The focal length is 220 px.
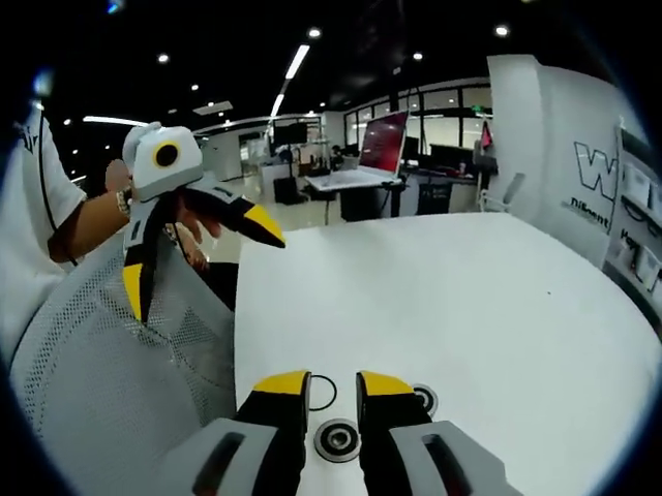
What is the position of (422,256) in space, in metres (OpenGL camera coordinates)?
(0.191, 0.014, -0.444)

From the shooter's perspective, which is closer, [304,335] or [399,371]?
[399,371]

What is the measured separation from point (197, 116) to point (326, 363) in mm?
5575

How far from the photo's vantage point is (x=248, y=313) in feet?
0.983

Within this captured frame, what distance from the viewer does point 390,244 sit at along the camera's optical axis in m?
0.496

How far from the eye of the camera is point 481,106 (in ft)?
6.639

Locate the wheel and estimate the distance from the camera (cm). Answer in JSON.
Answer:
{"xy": [339, 438], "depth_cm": 13.8}

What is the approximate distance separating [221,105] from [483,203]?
4.880 metres

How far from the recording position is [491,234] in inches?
22.44

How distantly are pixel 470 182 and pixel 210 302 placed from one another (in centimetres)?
244.5

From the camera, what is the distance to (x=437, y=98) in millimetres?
2603

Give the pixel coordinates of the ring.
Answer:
[320,391]

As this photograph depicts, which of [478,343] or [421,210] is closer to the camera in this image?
[478,343]

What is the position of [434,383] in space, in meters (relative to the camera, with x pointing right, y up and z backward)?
(0.111, -0.132, -0.194)

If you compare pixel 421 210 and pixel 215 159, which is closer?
pixel 421 210

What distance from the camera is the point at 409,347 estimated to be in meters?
0.243

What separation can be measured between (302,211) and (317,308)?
118.73 inches

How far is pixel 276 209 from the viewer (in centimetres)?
332.9

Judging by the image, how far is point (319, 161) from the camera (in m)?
4.251
